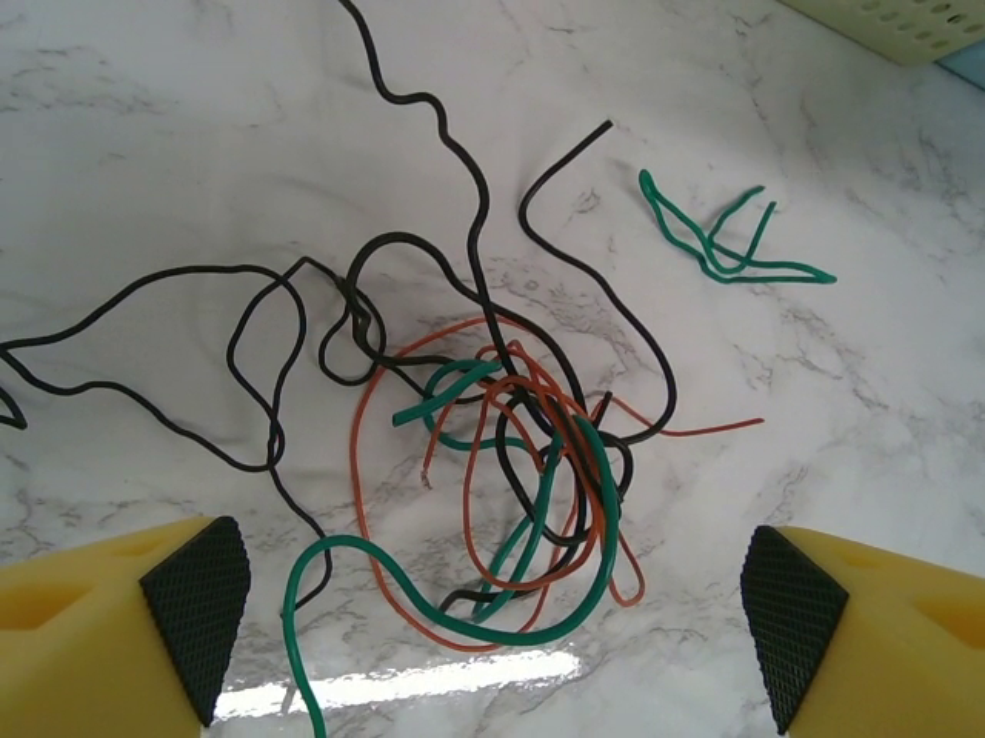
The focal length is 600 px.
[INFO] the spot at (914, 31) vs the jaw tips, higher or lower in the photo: higher
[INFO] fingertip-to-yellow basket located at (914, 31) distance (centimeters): 36.7
